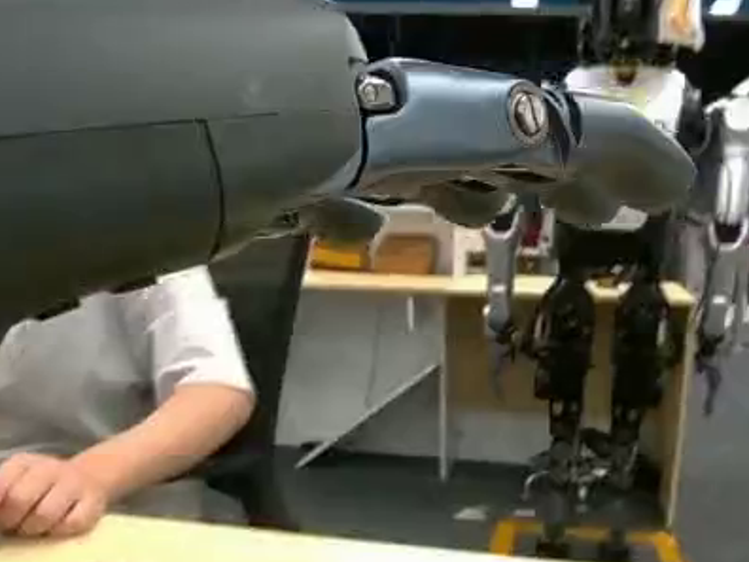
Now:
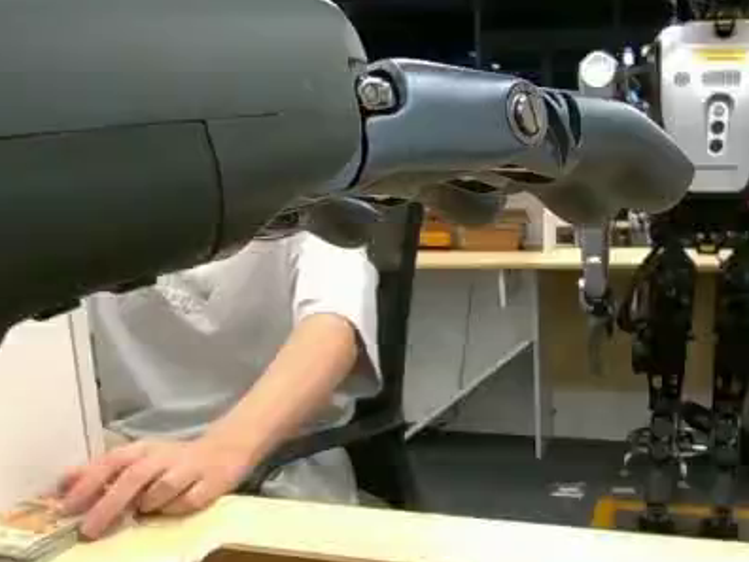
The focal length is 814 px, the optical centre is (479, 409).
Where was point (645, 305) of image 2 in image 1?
[548, 334]
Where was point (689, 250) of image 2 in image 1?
[589, 283]
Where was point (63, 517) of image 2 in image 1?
out of view
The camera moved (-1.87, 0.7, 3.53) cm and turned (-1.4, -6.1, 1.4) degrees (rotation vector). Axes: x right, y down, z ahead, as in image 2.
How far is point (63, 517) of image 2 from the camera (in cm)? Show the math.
Match in image 1: out of view, so can't triangulate
Depth ≈ 52.7 cm
